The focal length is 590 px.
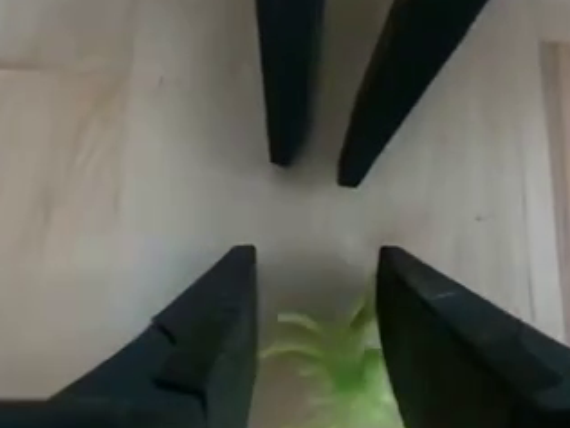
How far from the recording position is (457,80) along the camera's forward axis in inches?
4.86

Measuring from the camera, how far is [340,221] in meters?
0.116

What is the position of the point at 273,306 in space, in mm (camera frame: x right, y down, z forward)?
(-2, 17, 112)

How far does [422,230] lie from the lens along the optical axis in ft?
0.382

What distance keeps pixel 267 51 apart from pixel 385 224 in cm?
4.1

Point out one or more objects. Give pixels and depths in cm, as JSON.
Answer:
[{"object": "small yellow-green spiky plastic spider", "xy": [332, 374], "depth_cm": 11.0}]

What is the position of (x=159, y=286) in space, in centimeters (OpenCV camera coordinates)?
(-2.4, 1.3, 11.1)

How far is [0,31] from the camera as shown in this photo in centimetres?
11.9

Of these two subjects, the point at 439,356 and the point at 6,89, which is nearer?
the point at 439,356

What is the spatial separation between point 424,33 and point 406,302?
0.139ft

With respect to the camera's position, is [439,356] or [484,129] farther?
[484,129]

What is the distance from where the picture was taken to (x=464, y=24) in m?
0.092

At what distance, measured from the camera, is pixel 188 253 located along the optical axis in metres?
0.113

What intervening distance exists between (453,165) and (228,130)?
0.046 metres

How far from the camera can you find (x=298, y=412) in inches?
4.26

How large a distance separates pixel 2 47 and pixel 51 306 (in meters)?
0.054

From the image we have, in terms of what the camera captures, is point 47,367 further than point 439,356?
Yes

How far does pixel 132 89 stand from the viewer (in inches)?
4.66
